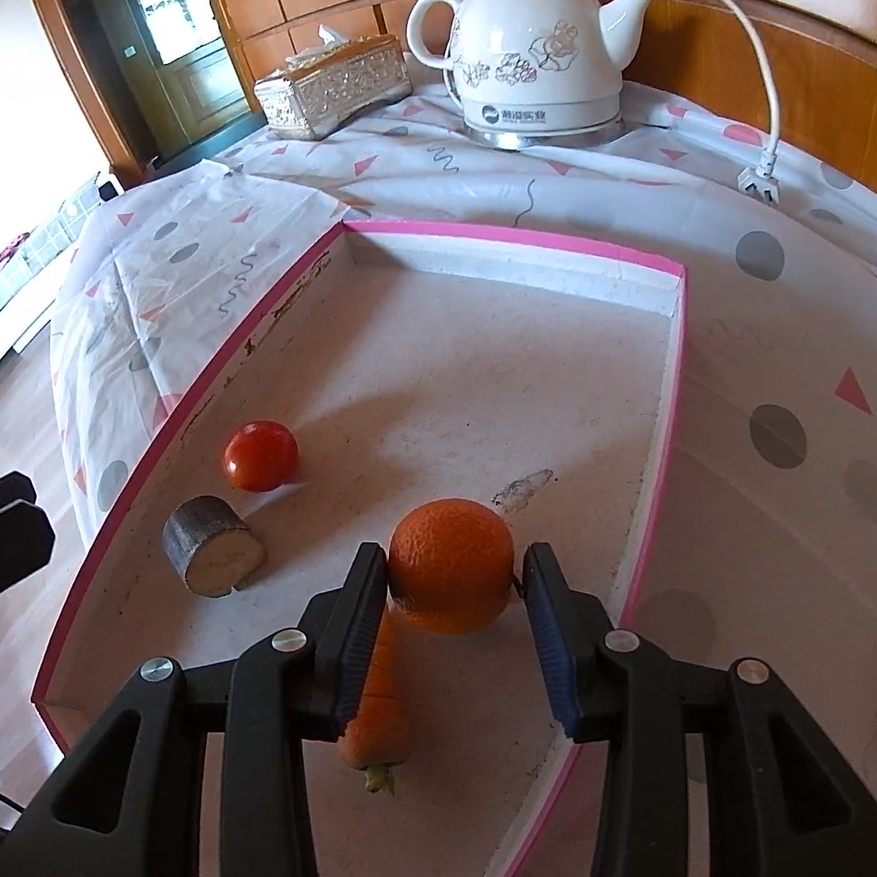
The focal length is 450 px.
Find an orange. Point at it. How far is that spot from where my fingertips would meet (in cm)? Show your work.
Where the fingertips would meet: pixel (457, 559), depth ≈ 12.9 cm
Orange: pixel (449, 570), depth ≈ 11.1 cm
Forward = object depth - fingertip depth = 11.1 - 12.9 = -1.8 cm
Right of the fingertips ≈ -0.2 cm
Down from the fingertips ≈ -0.2 cm
Distance = √(forward² + right² + down²) = √((-1.8)² + (-0.2)² + (-0.2)²) = 1.8 cm
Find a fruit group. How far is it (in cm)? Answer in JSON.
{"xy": [262, 453], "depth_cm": 15.9}
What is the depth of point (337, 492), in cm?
16.9
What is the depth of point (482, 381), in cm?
18.6
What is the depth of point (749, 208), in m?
0.197
